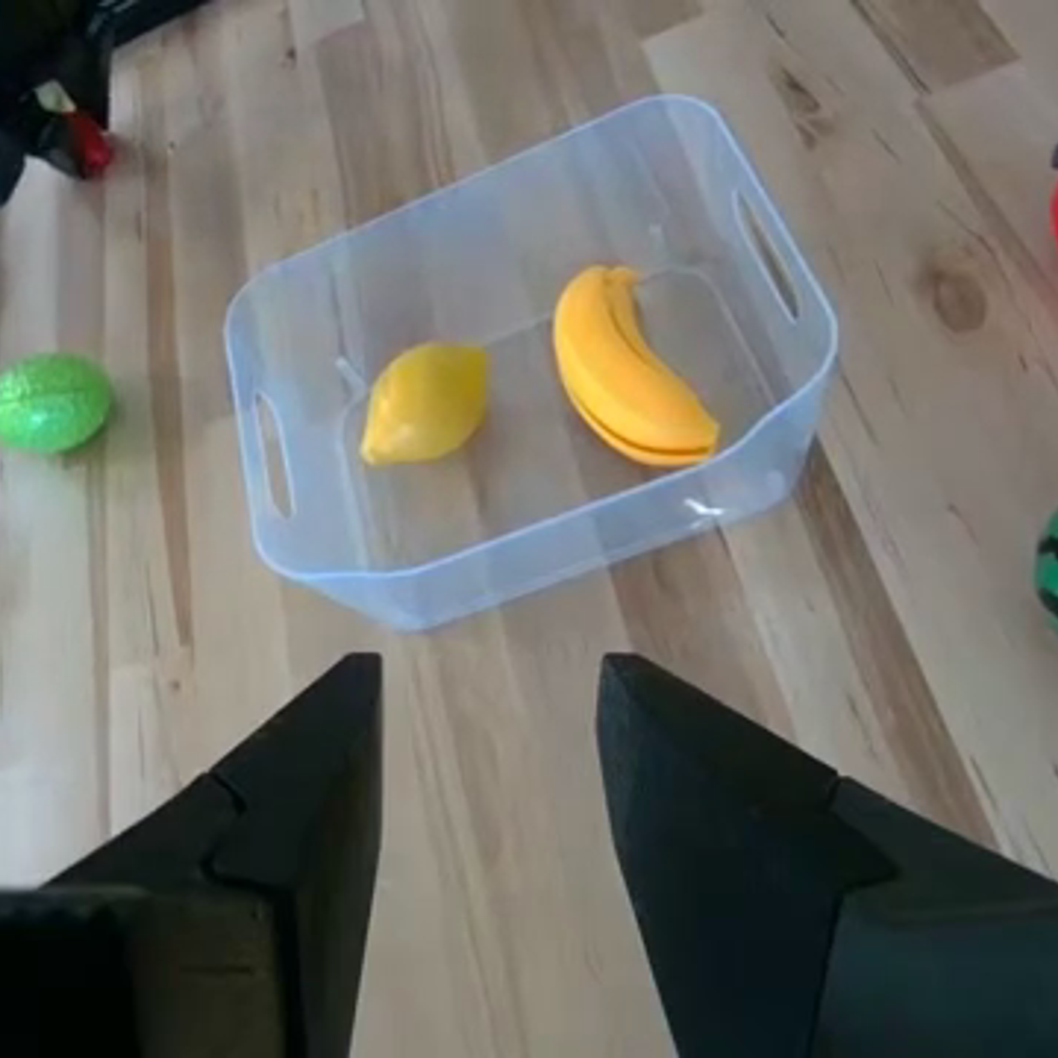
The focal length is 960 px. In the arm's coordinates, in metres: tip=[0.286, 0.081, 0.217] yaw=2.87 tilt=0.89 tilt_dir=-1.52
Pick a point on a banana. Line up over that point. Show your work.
Banana: pixel (627, 365)
Spot straight below the gripper: (720, 908)
Offset right in the picture ≈ -0.003 m
Offset up in the picture ≈ 0.179 m
Picture right, in the arm's axes = (cos(yaw), sin(yaw)) = (cos(2.87), sin(2.87)) = (-0.963, 0.268)
Picture up, in the arm's axes = (-sin(yaw), cos(yaw)) = (-0.268, -0.963)
Move = offset right × picture right + offset up × picture up = -0.003 × (-0.963, 0.268) + 0.179 × (-0.268, -0.963) = (-0.045, -0.173) m
Goal = tip + move = (0.286, 0.081) + (-0.045, -0.173) = (0.241, -0.092) m
Length of the move = √((-0.045)² + (-0.173)²) = 0.179 m
Lined up before moving (within 0.02 m)? 0.179 ≥ 0.02, so no
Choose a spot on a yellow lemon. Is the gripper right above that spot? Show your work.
Yellow lemon: pixel (424, 404)
Spot straight below the gripper: (720, 908)
Offset right in the picture ≈ -0.083 m
Offset up in the picture ≈ 0.188 m
Picture right, in the arm's axes = (cos(yaw), sin(yaw)) = (cos(2.87), sin(2.87)) = (-0.963, 0.268)
Picture up, in the arm's axes = (-sin(yaw), cos(yaw)) = (-0.268, -0.963)
Move = offset right × picture right + offset up × picture up = -0.083 × (-0.963, 0.268) + 0.188 × (-0.268, -0.963) = (0.030, -0.203) m
Goal = tip + move = (0.286, 0.081) + (0.030, -0.203) = (0.316, -0.122) m
Length of the move = √(0.030² + (-0.203)²) = 0.205 m
Lined up (within 0.02 m)? 0.205 ≥ 0.02, so no
